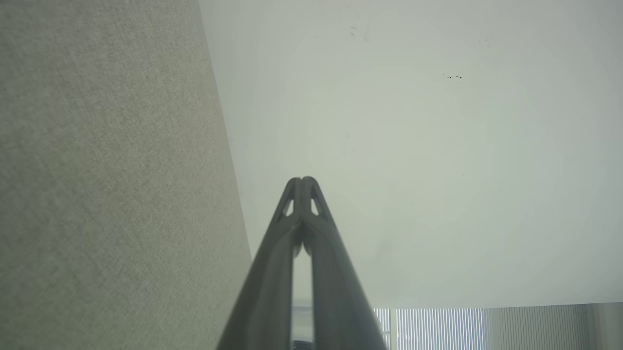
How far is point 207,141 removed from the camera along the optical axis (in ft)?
1.024

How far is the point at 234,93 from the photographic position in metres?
0.588

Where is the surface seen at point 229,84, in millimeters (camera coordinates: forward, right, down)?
(576, -198, -204)

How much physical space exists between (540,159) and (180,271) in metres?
0.963

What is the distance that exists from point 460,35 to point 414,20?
11.7 cm

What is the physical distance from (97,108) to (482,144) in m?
0.823

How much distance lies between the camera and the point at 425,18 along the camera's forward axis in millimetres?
501

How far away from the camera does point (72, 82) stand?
132 mm

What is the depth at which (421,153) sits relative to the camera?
2.265ft

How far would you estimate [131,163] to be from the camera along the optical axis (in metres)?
0.180

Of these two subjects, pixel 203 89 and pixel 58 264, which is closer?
pixel 58 264

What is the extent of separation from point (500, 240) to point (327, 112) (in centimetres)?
78.4

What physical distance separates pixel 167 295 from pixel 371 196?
0.652 meters

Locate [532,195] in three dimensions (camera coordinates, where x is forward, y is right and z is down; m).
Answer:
(0.748, 0.728, 0.090)

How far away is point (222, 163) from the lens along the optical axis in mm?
366

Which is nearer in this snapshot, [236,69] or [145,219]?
[145,219]

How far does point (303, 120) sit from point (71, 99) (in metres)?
0.521

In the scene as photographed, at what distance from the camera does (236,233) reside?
43.6 cm

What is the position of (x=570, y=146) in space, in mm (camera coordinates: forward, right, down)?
(644, 751, -63)

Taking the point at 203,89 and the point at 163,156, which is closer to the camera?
the point at 163,156

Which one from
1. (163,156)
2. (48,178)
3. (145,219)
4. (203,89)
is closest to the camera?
(48,178)

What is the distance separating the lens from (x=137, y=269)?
18.7cm

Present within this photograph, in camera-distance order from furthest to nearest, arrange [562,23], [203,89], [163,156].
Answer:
[562,23] → [203,89] → [163,156]
